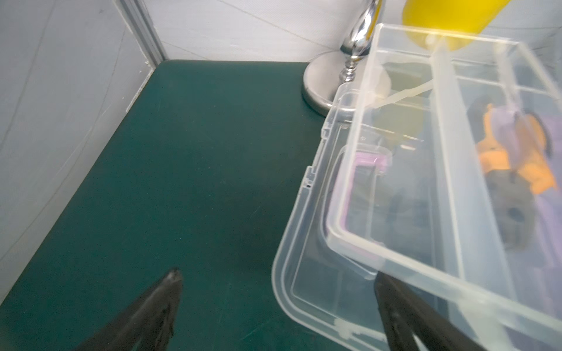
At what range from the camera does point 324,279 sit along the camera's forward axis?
0.199m

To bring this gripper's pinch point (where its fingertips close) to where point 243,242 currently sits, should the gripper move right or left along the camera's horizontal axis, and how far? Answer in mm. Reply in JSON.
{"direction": "left", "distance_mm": 40}

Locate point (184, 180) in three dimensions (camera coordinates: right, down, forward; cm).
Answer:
(-12.6, 1.1, 26.3)

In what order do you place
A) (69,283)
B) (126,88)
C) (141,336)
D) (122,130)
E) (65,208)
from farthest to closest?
(126,88)
(122,130)
(65,208)
(69,283)
(141,336)

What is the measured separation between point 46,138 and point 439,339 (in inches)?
16.91

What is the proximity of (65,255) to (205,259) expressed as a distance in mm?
161

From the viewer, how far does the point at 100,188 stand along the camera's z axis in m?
0.266

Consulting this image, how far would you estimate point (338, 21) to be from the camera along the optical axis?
34.9cm

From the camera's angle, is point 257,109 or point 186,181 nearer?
point 186,181

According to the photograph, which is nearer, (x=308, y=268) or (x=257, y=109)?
(x=308, y=268)

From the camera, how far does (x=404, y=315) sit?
76 millimetres

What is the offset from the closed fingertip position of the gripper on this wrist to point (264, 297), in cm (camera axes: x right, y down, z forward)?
(-1.5, 6.5, 9.7)

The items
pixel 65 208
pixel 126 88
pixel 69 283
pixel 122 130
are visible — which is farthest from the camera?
pixel 126 88

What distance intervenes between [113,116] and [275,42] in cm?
32.7

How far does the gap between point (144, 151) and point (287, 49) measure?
31.4cm

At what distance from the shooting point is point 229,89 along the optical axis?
358 millimetres

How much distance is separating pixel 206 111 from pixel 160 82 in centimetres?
13.5

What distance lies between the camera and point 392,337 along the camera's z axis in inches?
3.27

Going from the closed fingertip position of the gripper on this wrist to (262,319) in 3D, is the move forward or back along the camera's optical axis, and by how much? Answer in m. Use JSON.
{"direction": "forward", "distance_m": 0.088}

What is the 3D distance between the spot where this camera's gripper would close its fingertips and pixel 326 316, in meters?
0.124

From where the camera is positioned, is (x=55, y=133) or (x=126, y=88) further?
(x=126, y=88)

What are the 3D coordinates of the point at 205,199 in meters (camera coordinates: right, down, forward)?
(-0.093, 0.033, 0.247)

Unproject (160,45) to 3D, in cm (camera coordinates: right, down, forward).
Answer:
(-25.7, -25.6, 42.3)

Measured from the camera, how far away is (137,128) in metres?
0.324

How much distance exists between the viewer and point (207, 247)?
218 millimetres

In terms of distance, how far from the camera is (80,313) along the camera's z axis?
19.0 cm

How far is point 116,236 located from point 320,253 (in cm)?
23.4
